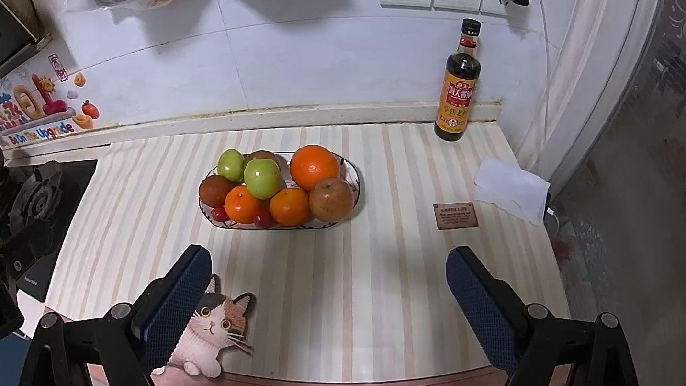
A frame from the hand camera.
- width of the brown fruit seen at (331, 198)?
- 6.1 centimeters.
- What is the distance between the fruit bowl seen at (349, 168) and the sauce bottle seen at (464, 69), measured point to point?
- 26.0 centimeters.
